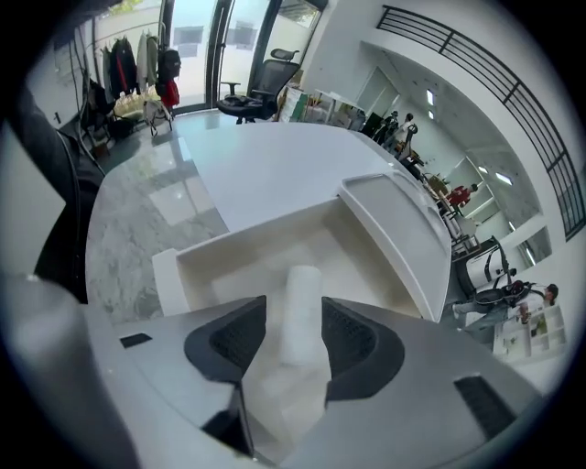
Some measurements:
Locate a desk and estimate the distance from the camera (mm). Write none for anything that's not in the picture.
column 275, row 166, 274 millimetres
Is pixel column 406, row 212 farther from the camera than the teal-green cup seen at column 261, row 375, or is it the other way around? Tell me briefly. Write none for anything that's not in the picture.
none
What is the depth value of pixel column 184, row 138? Tell me briefly.
Pixel column 184, row 138 is at a depth of 245 millimetres.
